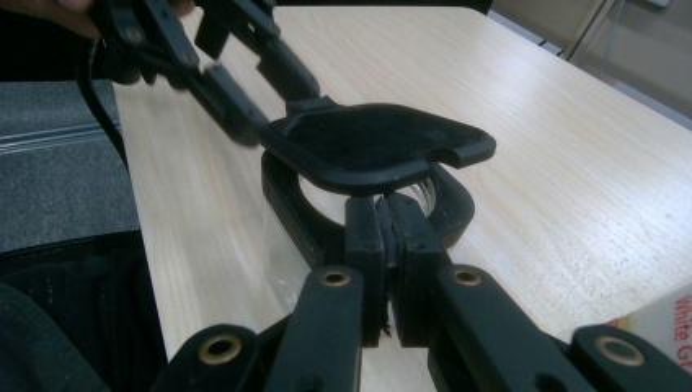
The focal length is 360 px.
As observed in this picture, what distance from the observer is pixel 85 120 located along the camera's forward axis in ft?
3.90

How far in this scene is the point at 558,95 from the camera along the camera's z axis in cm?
43.4

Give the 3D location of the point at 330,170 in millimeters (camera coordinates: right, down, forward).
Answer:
(-4, -7, 100)

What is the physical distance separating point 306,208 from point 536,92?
0.42 metres

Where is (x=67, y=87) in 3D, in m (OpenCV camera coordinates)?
(-1.024, -0.400, 1.297)

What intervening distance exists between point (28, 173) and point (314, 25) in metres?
1.03

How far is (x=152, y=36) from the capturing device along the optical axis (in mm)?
160

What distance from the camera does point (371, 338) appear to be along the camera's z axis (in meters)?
0.07

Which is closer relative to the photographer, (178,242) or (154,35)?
(154,35)

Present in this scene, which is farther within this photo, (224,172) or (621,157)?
(621,157)

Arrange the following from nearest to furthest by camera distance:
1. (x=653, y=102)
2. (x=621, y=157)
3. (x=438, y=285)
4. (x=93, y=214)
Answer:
(x=438, y=285) → (x=621, y=157) → (x=93, y=214) → (x=653, y=102)

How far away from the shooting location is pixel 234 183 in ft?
0.80

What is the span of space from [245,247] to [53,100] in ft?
4.76

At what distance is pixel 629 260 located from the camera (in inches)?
10.02

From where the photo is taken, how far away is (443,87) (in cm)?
39.5

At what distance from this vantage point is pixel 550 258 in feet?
0.80

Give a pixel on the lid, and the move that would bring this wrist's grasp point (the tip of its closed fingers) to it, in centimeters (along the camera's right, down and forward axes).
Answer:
[368,147], offset (-0.2, -2.2, 0.3)

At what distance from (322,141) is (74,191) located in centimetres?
114.2
